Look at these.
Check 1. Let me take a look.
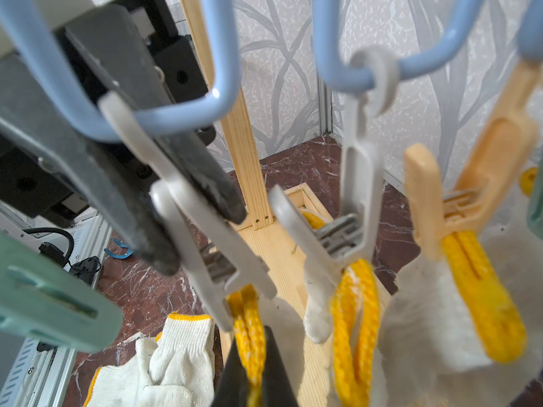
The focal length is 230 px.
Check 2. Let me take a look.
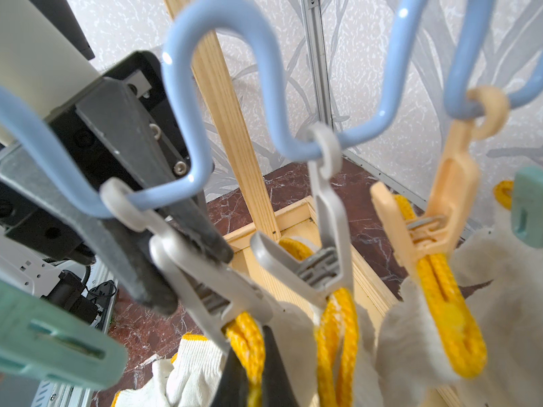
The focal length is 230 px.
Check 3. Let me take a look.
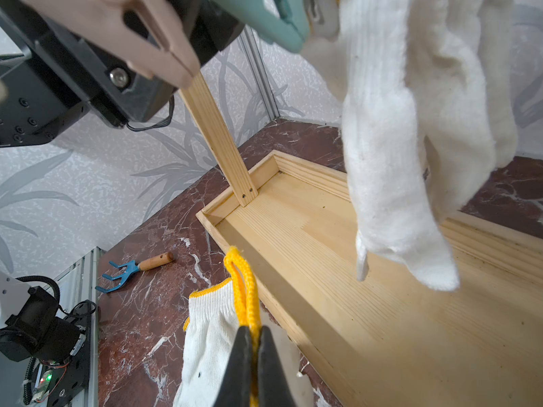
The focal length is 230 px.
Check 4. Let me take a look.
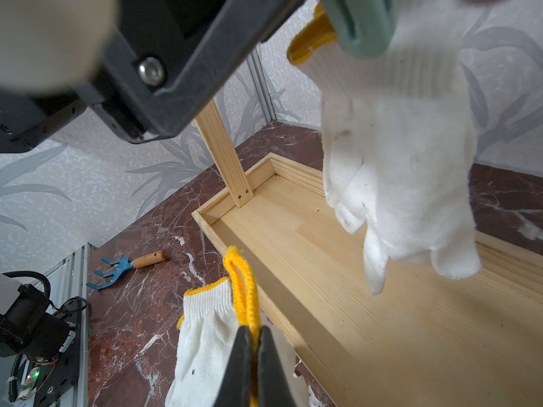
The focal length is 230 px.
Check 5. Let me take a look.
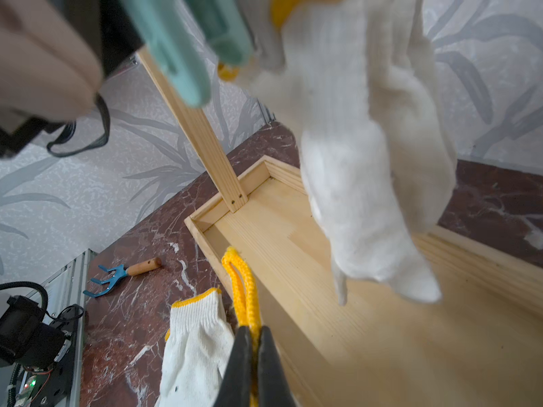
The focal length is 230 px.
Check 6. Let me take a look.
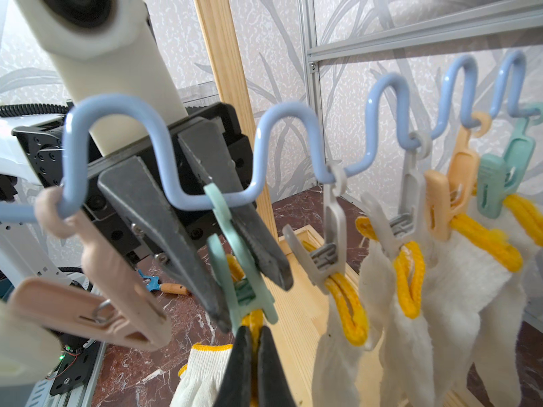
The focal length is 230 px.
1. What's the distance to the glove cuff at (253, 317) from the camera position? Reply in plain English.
The estimated depth of the glove cuff at (253, 317) from the camera is 93 mm.
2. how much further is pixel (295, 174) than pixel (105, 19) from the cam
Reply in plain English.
With pixel (105, 19) set to zero depth, pixel (295, 174) sits at 778 mm.
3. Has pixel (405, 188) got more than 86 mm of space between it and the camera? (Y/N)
Y
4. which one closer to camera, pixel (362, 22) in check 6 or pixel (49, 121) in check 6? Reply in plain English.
In the comparison between pixel (362, 22) in check 6 and pixel (49, 121) in check 6, the closer to the camera is pixel (49, 121) in check 6.
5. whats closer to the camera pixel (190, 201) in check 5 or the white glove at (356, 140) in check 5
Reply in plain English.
Checking pixel (190, 201) in check 5 against the white glove at (356, 140) in check 5, the one with less depth is the white glove at (356, 140) in check 5.
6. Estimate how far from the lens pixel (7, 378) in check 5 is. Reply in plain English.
Along the camera's viewing axis, pixel (7, 378) in check 5 is 417 mm out.
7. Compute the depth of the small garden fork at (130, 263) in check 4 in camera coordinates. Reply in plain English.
The camera is separated from the small garden fork at (130, 263) in check 4 by 524 mm.
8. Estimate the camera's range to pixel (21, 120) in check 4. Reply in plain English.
Pixel (21, 120) in check 4 is at a depth of 132 mm.
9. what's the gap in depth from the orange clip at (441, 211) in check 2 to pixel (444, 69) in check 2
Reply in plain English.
The depth gap between the orange clip at (441, 211) in check 2 and the farther pixel (444, 69) in check 2 is 295 mm.
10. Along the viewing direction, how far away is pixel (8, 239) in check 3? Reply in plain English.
The distance between the camera and pixel (8, 239) in check 3 comes out to 542 mm.
